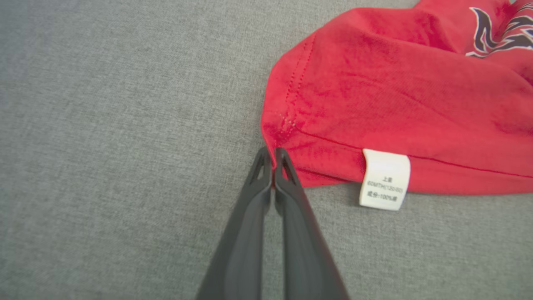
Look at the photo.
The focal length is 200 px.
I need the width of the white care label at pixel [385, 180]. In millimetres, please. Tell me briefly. Edge to edge, the white care label at pixel [385, 180] spans 23 mm.
